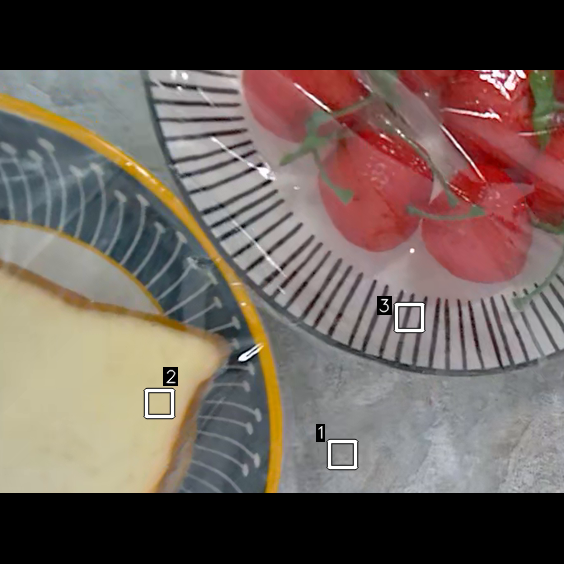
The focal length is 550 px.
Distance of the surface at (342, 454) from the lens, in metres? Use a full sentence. The photo places the surface at (342, 454) at a depth of 0.247 m.
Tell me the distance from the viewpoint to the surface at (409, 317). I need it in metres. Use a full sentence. By my estimate, the surface at (409, 317) is 0.202 m from the camera.
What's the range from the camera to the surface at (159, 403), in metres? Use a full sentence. The camera depth at the surface at (159, 403) is 0.217 m.
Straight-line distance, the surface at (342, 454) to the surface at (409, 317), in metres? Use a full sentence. A straight line from the surface at (342, 454) to the surface at (409, 317) would be 0.077 m long.
